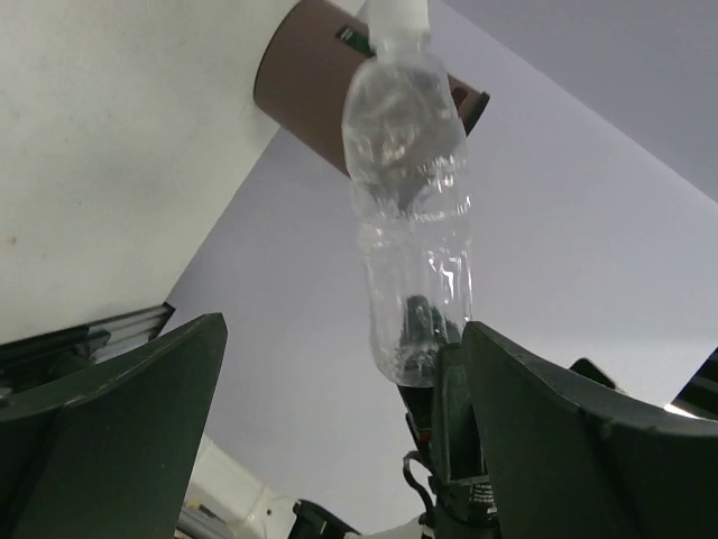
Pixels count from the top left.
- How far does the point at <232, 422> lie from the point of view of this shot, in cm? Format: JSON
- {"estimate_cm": 80.8}
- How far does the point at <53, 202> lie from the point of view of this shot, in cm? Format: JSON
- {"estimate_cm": 33.5}
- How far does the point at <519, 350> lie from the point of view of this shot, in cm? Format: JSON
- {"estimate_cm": 11.1}
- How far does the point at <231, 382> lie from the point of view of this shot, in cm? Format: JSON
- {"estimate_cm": 80.5}
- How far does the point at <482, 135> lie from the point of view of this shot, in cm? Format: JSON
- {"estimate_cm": 81.2}
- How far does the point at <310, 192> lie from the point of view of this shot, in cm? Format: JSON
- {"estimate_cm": 79.8}
